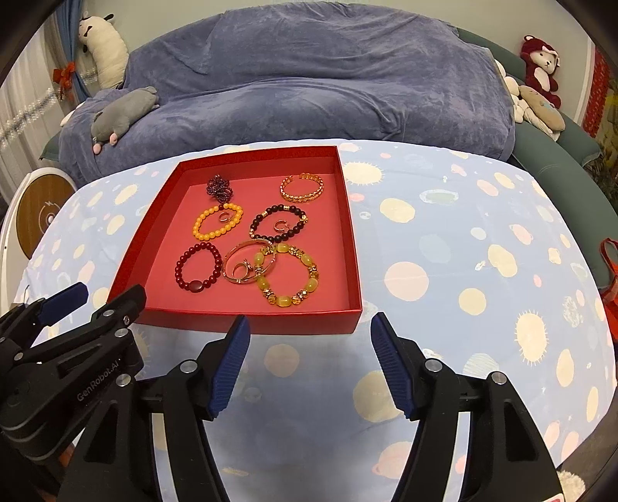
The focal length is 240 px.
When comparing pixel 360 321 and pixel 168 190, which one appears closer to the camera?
pixel 360 321

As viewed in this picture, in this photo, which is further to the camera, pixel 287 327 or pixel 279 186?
pixel 279 186

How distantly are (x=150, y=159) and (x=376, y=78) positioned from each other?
1063 mm

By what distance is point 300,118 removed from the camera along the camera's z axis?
720 millimetres

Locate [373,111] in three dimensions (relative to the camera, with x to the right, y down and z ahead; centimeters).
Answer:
(22.4, -52.5, 70.9)

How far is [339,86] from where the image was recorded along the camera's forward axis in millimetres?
757

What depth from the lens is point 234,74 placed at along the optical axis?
2.899 feet

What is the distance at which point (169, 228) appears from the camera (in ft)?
0.946

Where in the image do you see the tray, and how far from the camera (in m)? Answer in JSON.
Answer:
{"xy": [277, 324], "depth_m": 0.178}

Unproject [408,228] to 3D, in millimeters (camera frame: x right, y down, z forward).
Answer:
(117, -38, 270)

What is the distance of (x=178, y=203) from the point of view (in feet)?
1.026

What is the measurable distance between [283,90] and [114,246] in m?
0.818

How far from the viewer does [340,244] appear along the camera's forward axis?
25.8 cm

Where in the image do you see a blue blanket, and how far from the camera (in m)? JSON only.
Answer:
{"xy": [309, 77], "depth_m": 0.882}

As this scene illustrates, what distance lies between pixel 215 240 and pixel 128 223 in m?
0.192

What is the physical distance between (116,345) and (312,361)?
0.495 feet

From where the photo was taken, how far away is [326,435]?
15.0cm

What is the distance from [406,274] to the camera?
0.233m

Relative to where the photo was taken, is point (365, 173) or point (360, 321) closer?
point (360, 321)
